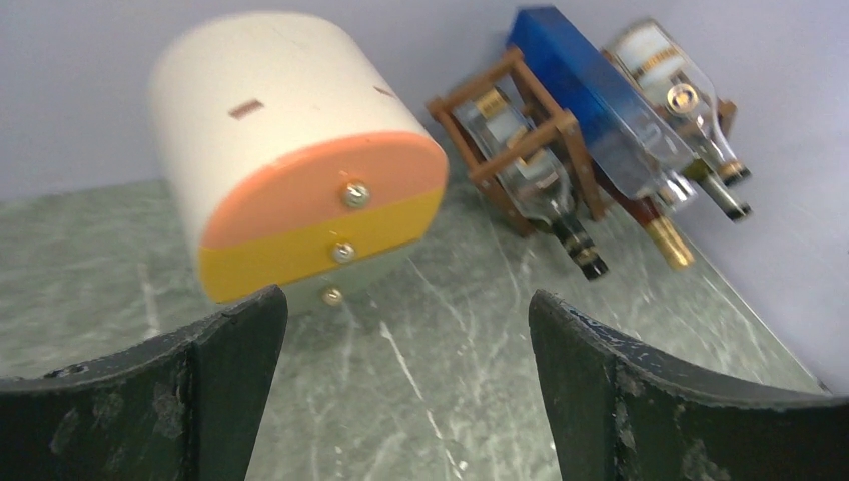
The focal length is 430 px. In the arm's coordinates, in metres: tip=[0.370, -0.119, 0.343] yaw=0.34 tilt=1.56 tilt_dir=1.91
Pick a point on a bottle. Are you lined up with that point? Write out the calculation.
Bottle: pixel (535, 182)
Spot straight below the gripper: (315, 473)
Gap right in the image ≈ 0.180 m
Gap up in the image ≈ 0.273 m
Image right, in the arm's axes = (cos(yaw), sin(yaw)) = (cos(0.34), sin(0.34)) = (0.943, 0.333)
Image up, in the arm's axes = (-sin(yaw), cos(yaw)) = (-0.333, 0.943)
Move = gap right · image right + gap up · image up = 0.180 · (0.943, 0.333) + 0.273 · (-0.333, 0.943) = (0.079, 0.317) m
New position = tip + move = (0.370, -0.119) + (0.079, 0.317) = (0.449, 0.198) m
Length of the move = √(0.079² + 0.317²) = 0.327 m
Lined up (within 0.02 m)? 0.327 ≥ 0.02, so no
